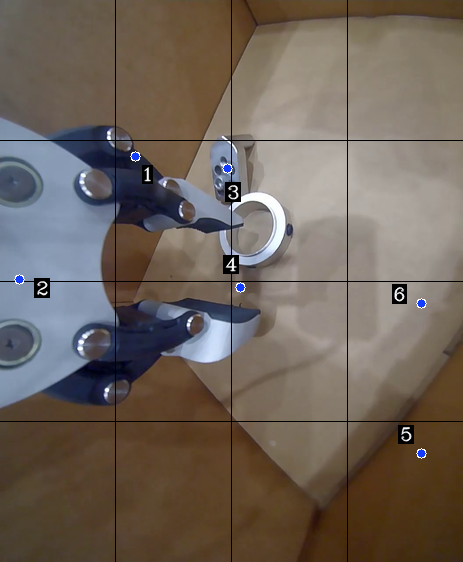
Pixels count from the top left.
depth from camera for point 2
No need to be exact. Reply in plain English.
The distance from the camera to point 2 is 5 cm.
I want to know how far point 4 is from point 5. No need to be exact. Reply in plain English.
Measured point to point, point 4 and point 5 are 12 cm apart.
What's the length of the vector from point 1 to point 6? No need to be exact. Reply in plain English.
The real-world distance between point 1 and point 6 is approximately 15 cm.
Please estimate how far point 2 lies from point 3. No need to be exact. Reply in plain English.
In the real scene, point 2 and point 3 are separated by 14 cm, point to point.
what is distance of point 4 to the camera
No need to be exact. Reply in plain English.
The distance from the camera to point 4 is 16 cm.
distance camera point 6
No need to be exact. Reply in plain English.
The z-distance from the camera to point 6 is 10 cm.
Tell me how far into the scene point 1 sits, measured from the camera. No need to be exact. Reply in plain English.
From where the picture was taken, point 1 is about 8 cm away.
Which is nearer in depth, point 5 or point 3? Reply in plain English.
Between point 3 and point 5, the nearer to the camera turns out to be point 5.
